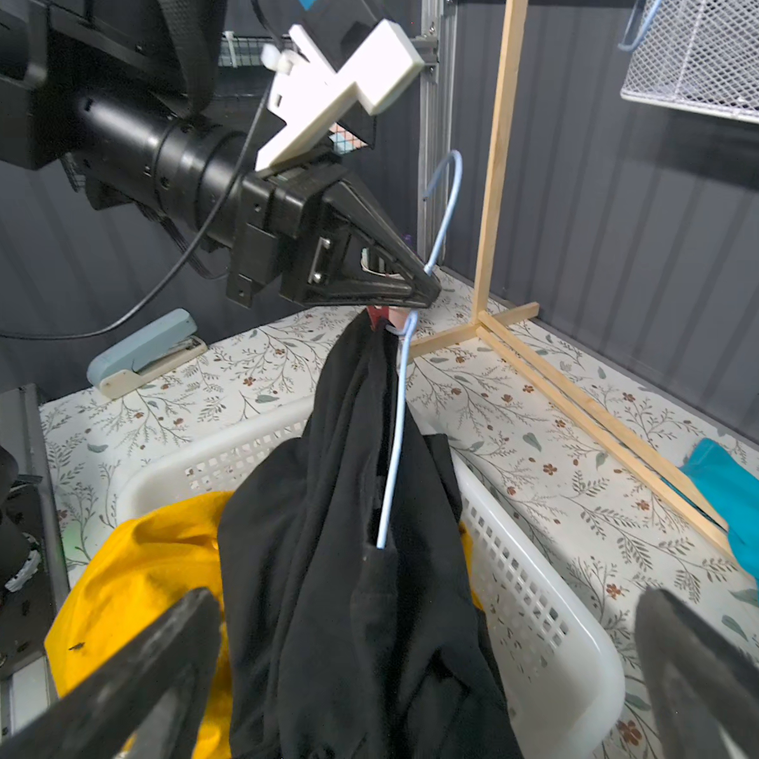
Q1. I'm aiming for the black t-shirt near (358, 525): left or right from here?
A1. Left

Q2. How far laterally do the gripper fingers have to travel to be aligned with the white basket near (536, 611)? (Unit: centimetres) Round it. Write numbers in words.
A2. Eight centimetres to the right

Q3. How far forward along the gripper's axis does the black t-shirt near (358, 525) sit relative to the gripper's fingertips? (Unit: centimetres) Round it. Write numbers in words.
A3. Fourteen centimetres

